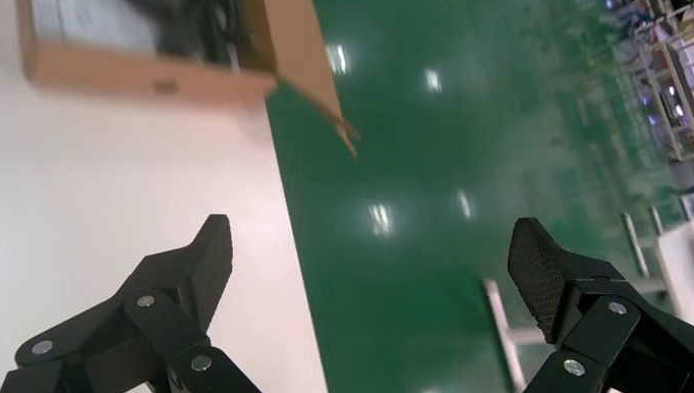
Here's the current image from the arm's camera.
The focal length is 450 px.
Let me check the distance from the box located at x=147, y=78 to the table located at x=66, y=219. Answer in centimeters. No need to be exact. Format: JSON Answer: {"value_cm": 12}
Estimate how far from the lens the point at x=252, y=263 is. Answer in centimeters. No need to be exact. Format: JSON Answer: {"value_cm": 38}
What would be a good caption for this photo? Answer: An open robot gripper hovers over the edge of a white table above a shiny green floor.
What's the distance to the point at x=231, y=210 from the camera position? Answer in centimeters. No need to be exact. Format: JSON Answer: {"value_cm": 38}
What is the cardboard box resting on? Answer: The cardboard box is on the white table.
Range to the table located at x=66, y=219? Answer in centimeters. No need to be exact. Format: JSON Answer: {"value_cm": 30}
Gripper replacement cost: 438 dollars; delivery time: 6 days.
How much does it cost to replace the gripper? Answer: 438 dollars
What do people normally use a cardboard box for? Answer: It is normally used for storing, packing or shipping things.
